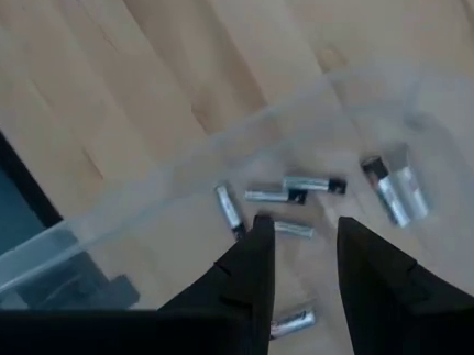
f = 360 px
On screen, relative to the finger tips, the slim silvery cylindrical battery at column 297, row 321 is lower.
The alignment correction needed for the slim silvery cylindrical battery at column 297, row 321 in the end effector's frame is 1.5cm right and 15.1cm down.
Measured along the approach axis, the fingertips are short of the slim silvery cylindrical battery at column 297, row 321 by 12.1cm.
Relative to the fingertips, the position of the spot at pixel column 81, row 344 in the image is lower.
